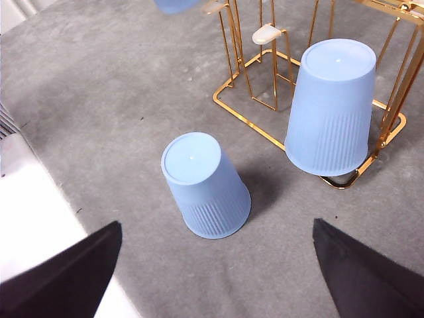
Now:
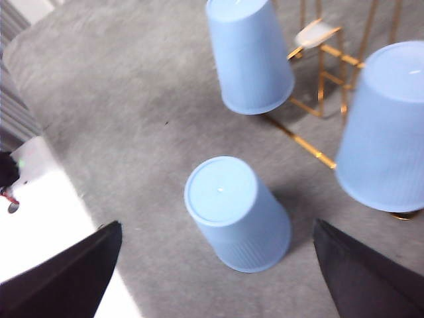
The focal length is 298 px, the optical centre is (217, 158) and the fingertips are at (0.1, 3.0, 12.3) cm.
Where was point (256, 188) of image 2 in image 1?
[220, 154]
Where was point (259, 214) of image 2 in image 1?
[223, 179]
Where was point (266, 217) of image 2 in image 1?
[230, 184]
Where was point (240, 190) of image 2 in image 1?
[208, 156]
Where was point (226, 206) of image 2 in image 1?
[196, 169]
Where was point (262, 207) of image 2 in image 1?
[225, 173]
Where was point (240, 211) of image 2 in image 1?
[207, 173]
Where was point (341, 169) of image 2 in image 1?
[288, 146]
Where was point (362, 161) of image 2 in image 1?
[303, 133]
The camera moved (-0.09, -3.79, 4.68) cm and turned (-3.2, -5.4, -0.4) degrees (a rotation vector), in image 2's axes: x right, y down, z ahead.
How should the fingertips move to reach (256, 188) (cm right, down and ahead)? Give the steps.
In image 1: (220, 154)
Lens distortion: small
Without the rotation = (220, 154) rotated by (3.2, 5.4, 0.4) degrees = (248, 137)
Shift in y = 137 − 188 = -51 px
Pixels from centre = 137 − 158 = -21 px
Depth = (focal length × move down − pixels from centre × move ahead) / shift = (298 × (-3.79) − (-21) × 4.68) / (-51) = (-1129.42 − (-98.28)) / (-51) = -1031.14 / (-51) = 20.2 cm
Right of the camera = (x − centre x) × depth / focal length = (256 − 217) × 20.2 / 298 = 2.6 cm
Down from the camera = (y − centre y) × depth / focal length = (188 − 158) × 20.2 / 298 = 2.0 cm
Offset = (right, down, depth) − fingertips = (2.6, 2.0, 20.2) − (0.1, 3.0, 12.3) = (2.5, -1.0, 7.9) cm
Between the fingers? no
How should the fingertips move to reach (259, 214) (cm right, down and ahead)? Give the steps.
In image 1: (223, 179)
Lens distortion: small
Without the rotation = (223, 179) rotated by (3.2, 5.4, 0.4) degrees = (251, 163)
Shift in y = 163 − 214 = -51 px
Pixels from centre = 163 − 158 = 5 px
Depth = (focal length × move down − pixels from centre × move ahead) / shift = (298 × (-3.79) − 5 × 4.68) / (-51) = (-1129.42 − 23.4) / (-51) = -1152.82 / (-51) = 22.6 cm
Right of the camera = (x − centre x) × depth / focal length = (259 − 217) × 22.6 / 298 = 3.2 cm
Down from the camera = (y − centre y) × depth / focal length = (214 − 158) × 22.6 / 298 = 4.2 cm
Offset = (right, down, depth) − fingertips = (3.2, 4.2, 22.6) − (0.1, 3.0, 12.3) = (3.1, 1.2, 10.3) cm
Between the fingers? no
